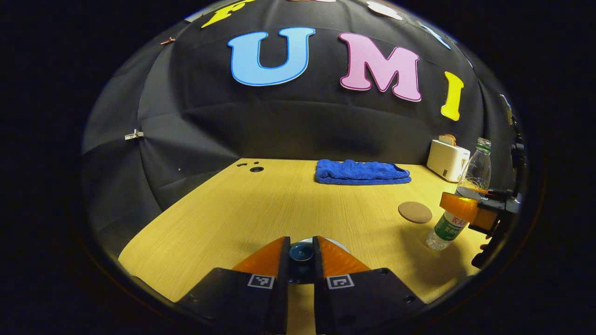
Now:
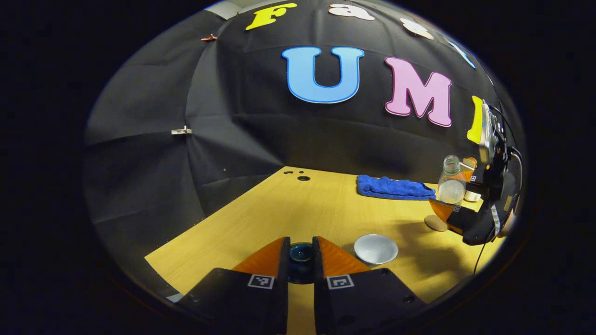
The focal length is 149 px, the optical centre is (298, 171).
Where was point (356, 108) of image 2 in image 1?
[308, 87]
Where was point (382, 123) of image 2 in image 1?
[339, 100]
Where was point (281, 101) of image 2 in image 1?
[229, 90]
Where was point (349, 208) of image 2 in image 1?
[307, 198]
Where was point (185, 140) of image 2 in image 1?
[138, 144]
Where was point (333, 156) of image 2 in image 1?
[287, 142]
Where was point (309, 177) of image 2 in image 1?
[263, 168]
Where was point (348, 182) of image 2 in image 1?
[305, 169]
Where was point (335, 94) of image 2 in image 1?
[281, 74]
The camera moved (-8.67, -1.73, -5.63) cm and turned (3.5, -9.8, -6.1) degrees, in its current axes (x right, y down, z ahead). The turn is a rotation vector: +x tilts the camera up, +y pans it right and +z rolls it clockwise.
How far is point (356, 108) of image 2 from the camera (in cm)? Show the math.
In image 1: (308, 87)
Lens distortion: too large to triangulate
Depth by eye ≈ 50.6 cm
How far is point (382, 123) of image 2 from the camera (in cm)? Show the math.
In image 1: (339, 100)
Lens distortion: too large to triangulate
Depth by eye ≈ 49.9 cm
